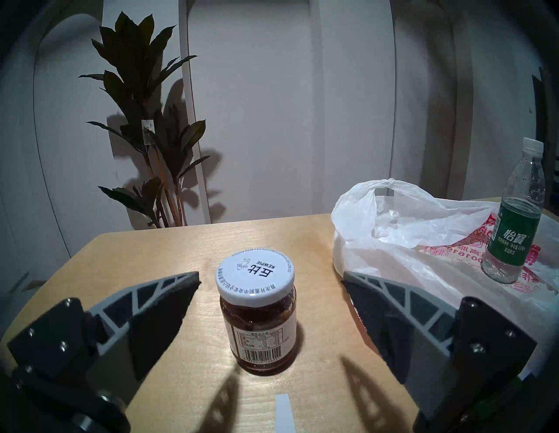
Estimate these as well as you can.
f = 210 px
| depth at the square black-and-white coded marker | square black-and-white coded marker not visible |
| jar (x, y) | x=256, y=304 |
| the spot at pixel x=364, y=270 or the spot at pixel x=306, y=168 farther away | the spot at pixel x=306, y=168 |
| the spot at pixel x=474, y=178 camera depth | 5.1 ft |
